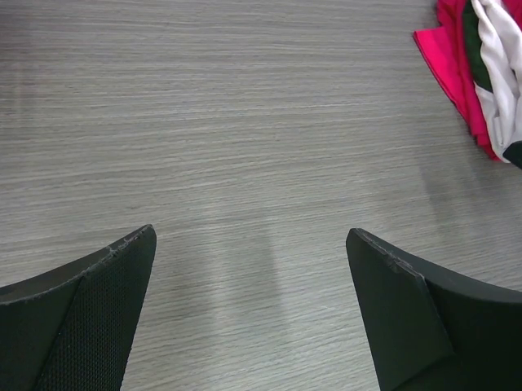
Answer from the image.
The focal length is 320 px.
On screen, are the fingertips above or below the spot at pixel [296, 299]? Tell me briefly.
The fingertips appear above the spot at pixel [296, 299] in the picture.
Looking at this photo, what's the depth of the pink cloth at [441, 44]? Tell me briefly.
Estimated at 0.372 m.
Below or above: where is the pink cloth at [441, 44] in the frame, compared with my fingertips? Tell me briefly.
In the frame, the pink cloth at [441, 44] is above the fingertips.
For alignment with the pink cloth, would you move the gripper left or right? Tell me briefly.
Hmm, right.
